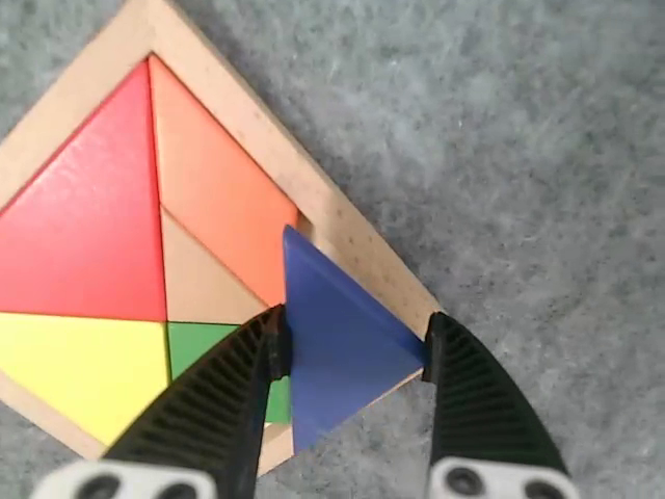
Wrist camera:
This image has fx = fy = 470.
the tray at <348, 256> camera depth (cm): 12.7
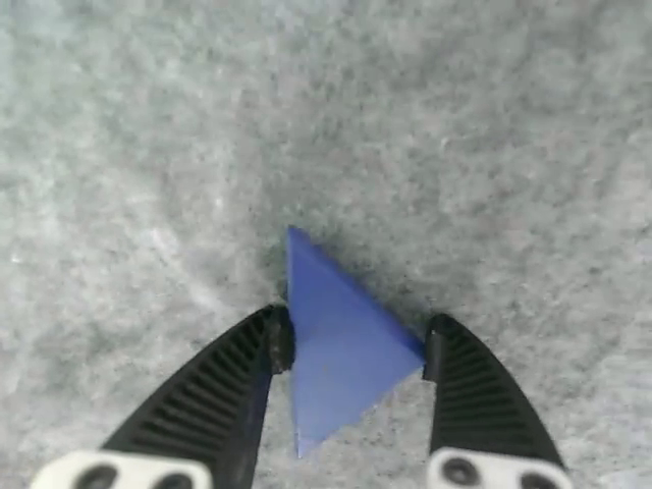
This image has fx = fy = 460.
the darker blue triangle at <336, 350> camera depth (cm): 11.4
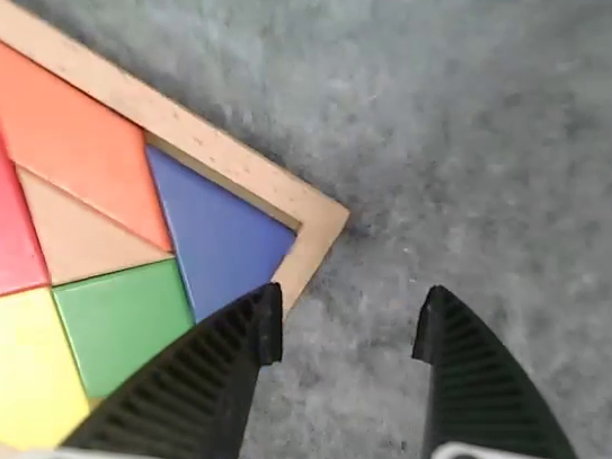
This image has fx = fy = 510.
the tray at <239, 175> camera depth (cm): 14.2
